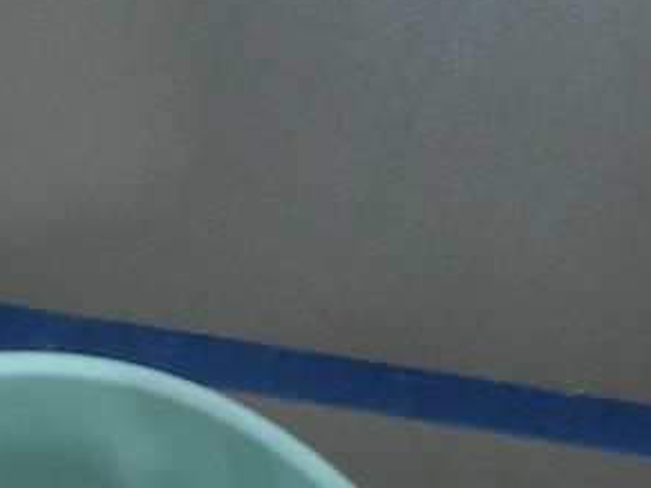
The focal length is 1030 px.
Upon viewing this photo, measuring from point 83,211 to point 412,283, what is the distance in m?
0.063

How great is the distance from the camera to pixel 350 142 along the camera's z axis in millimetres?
197

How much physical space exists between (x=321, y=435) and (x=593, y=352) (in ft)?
0.174

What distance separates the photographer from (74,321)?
193mm

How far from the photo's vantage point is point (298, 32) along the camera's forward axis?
0.201m

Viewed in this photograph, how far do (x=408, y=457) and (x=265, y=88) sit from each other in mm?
75

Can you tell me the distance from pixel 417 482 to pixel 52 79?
4.03 inches

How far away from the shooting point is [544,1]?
20.0cm

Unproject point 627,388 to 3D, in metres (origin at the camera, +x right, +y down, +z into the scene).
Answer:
(0.056, 0.027, 0.190)

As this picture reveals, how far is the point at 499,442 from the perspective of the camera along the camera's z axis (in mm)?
189

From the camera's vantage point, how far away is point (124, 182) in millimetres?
197

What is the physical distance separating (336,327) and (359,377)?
0.033ft

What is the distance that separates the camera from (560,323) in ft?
0.628

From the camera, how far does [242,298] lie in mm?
193

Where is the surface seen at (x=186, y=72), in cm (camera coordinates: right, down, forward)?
(-2.6, -3.2, 20.0)

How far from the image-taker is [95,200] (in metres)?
0.197

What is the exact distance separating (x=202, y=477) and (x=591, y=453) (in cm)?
7.5

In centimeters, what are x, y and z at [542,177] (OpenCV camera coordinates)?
(4.1, -1.2, 19.6)
